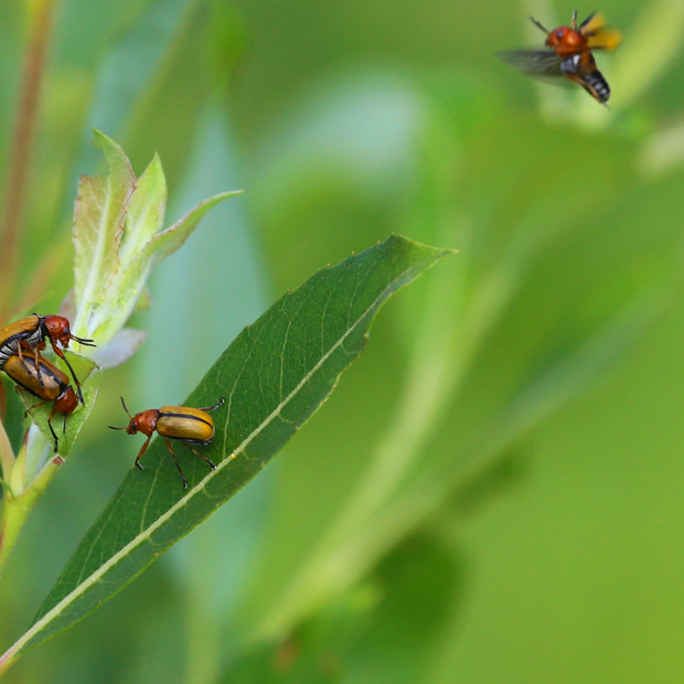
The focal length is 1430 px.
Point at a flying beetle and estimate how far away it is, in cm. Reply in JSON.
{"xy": [569, 54], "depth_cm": 12.5}
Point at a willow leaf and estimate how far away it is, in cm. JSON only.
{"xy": [244, 425], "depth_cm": 9.1}
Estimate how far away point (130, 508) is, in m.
0.092
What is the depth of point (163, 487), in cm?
9.2
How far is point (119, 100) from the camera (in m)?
0.132
